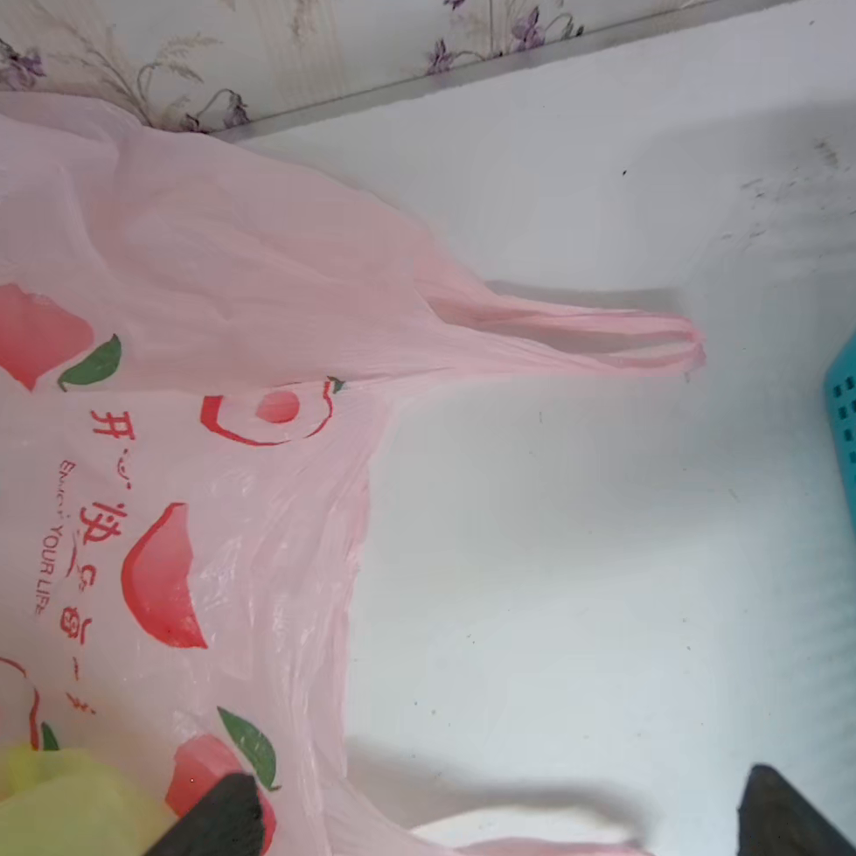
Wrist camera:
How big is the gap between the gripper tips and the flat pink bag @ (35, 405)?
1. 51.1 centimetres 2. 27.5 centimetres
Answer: 2.
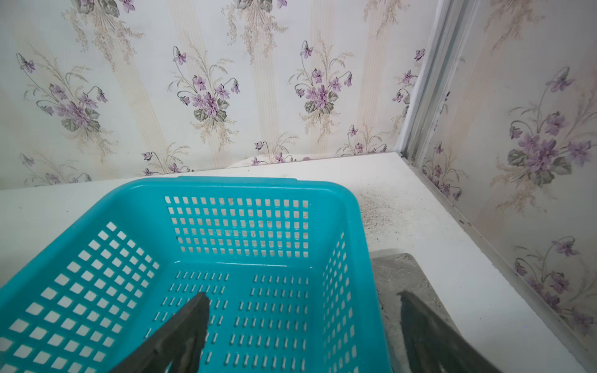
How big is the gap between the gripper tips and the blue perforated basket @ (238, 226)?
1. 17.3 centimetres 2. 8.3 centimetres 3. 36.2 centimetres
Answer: 1.
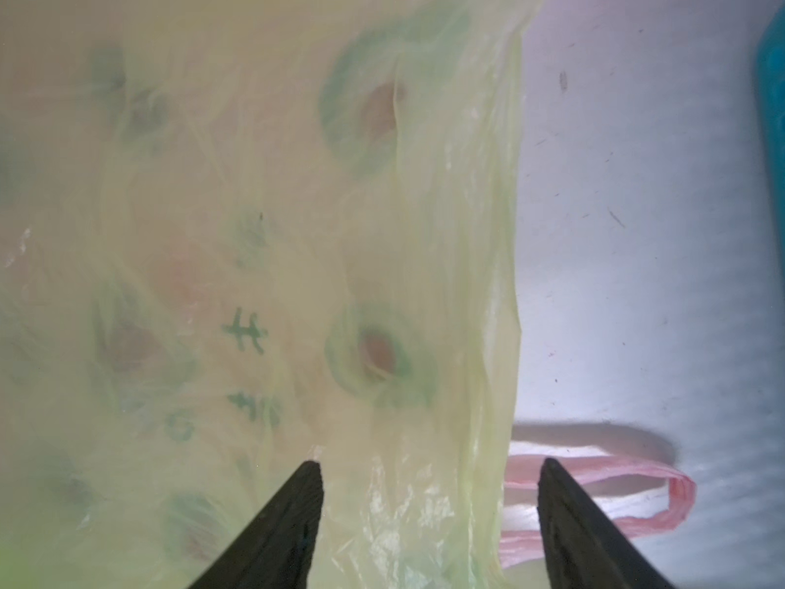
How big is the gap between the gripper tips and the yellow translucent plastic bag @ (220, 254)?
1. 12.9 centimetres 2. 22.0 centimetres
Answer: 1.
